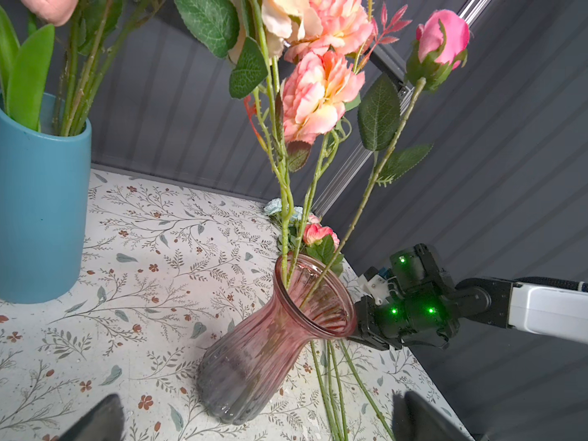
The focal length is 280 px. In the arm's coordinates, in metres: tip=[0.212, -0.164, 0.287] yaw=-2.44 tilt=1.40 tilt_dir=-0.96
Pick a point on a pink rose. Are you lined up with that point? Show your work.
Pink rose: at (322, 85)
Where the gripper would land if lowered vertically: below the picture
Error right in the picture ≈ 0.013 m
Error up in the picture ≈ 0.192 m
Picture right, in the arm's axes = (cos(yaw), sin(yaw)) = (cos(-2.44), sin(-2.44)) = (-0.764, -0.645)
Picture up, in the arm's axes = (-sin(yaw), cos(yaw)) = (0.645, -0.764)
Move = error right × picture right + error up × picture up = 0.013 × (-0.764, -0.645) + 0.192 × (0.645, -0.764) = (0.114, -0.155) m
New position = tip + move = (0.212, -0.164) + (0.114, -0.155) = (0.326, -0.319) m
Length of the move = √(0.114² + (-0.155)²) = 0.192 m
Lined up (within 0.02 m)? 0.192 ≥ 0.02, so no
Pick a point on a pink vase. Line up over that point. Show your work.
Pink vase: at (247, 363)
Where the gripper would land if lowered vertically: below the picture
Error right in the picture ≈ 0.079 m
Error up in the picture ≈ 0.129 m
Picture right, in the arm's axes = (cos(yaw), sin(yaw)) = (cos(-2.44), sin(-2.44)) = (-0.764, -0.645)
Picture up, in the arm's axes = (-sin(yaw), cos(yaw)) = (0.645, -0.764)
Move = error right × picture right + error up × picture up = 0.079 × (-0.764, -0.645) + 0.129 × (0.645, -0.764) = (0.023, -0.150) m
New position = tip + move = (0.212, -0.164) + (0.023, -0.150) = (0.235, -0.314) m
Length of the move = √(0.023² + (-0.150)²) = 0.152 m
Lined up to begin with (within 0.02 m)? 0.152 ≥ 0.02, so no
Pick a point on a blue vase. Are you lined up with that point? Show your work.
Blue vase: at (34, 166)
Where the gripper would land if lowered vertically: below the picture
Error right in the picture ≈ -0.167 m
Error up in the picture ≈ 0.185 m
Picture right, in the arm's axes = (cos(yaw), sin(yaw)) = (cos(-2.44), sin(-2.44)) = (-0.764, -0.645)
Picture up, in the arm's axes = (-sin(yaw), cos(yaw)) = (0.645, -0.764)
Move = error right × picture right + error up × picture up = -0.167 × (-0.764, -0.645) + 0.185 × (0.645, -0.764) = (0.247, -0.034) m
New position = tip + move = (0.212, -0.164) + (0.247, -0.034) = (0.459, -0.198) m
Length of the move = √(0.247² + (-0.034)²) = 0.249 m
Lined up (within 0.02 m)? 0.249 ≥ 0.02, so no
